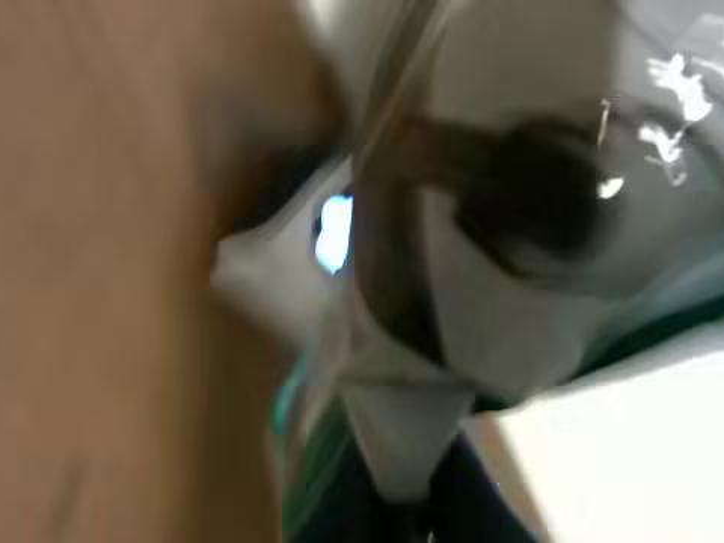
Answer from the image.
closest to lens, the spot at pixel (211, 447) or the spot at pixel (56, 101): spot at pixel (56, 101)
closest to lens, the spot at pixel (183, 27) or the spot at pixel (71, 26): spot at pixel (71, 26)
closest to lens, the spot at pixel (564, 453) or the spot at pixel (109, 195): spot at pixel (109, 195)
